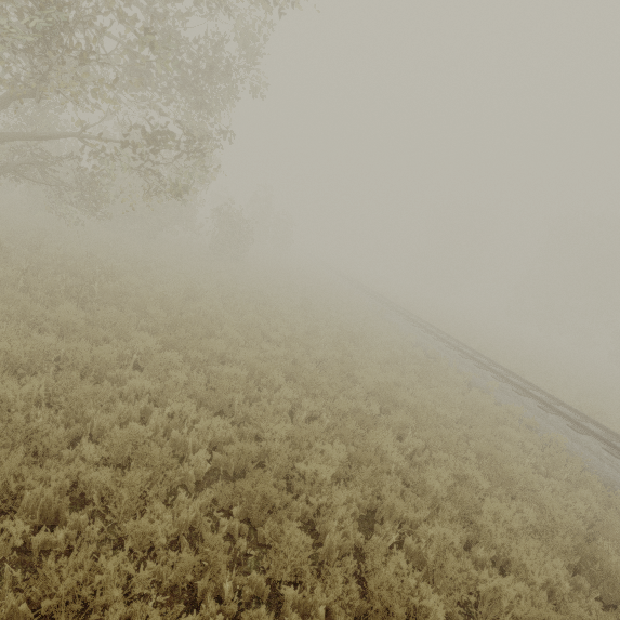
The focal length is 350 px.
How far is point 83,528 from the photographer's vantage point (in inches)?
146

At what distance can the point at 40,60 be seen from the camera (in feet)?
22.4

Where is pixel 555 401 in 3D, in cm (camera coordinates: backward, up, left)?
(-1401, -377, -1002)

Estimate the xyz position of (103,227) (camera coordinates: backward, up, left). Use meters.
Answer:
(-18.82, 4.39, 11.13)

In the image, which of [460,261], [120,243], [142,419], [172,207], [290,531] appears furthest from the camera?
[460,261]

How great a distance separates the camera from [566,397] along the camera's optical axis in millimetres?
16163

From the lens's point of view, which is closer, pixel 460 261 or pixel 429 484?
pixel 429 484

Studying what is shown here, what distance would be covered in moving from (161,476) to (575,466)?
10062mm

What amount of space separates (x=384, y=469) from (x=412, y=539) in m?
1.11

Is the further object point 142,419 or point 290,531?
point 142,419

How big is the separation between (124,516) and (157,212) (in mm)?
19612

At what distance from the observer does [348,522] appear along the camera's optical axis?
4.86 metres

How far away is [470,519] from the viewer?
5.70 metres

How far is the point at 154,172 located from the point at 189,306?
4.09m

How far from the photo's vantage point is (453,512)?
5.72 m

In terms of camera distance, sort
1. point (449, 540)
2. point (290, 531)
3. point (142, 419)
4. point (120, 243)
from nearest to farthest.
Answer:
point (290, 531) → point (449, 540) → point (142, 419) → point (120, 243)

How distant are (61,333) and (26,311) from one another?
2.51 ft

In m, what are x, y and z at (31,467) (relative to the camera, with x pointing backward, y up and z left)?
(-4.17, -1.95, 3.42)

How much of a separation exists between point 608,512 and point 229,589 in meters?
8.80

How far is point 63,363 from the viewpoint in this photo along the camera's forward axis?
6588 mm

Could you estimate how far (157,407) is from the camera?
20.8ft

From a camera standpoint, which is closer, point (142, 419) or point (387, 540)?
point (387, 540)
